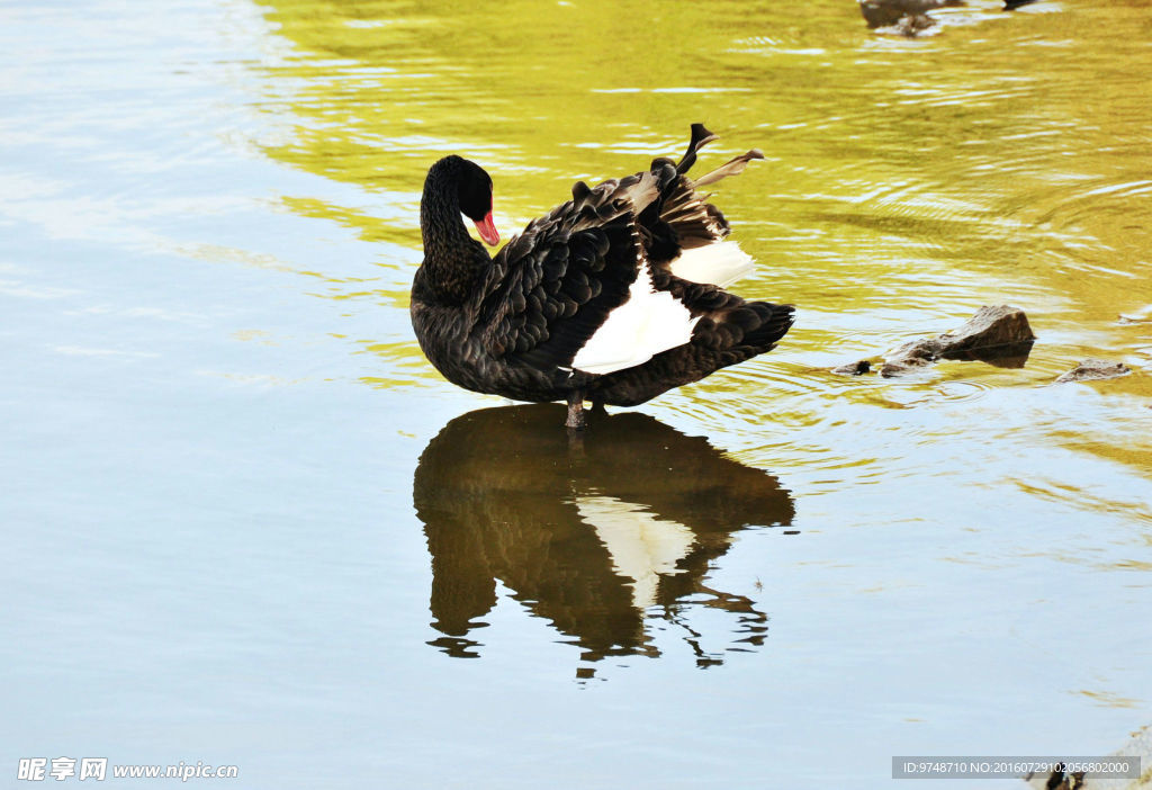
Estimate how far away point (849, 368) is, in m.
11.39
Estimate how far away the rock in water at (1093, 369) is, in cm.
1091.4
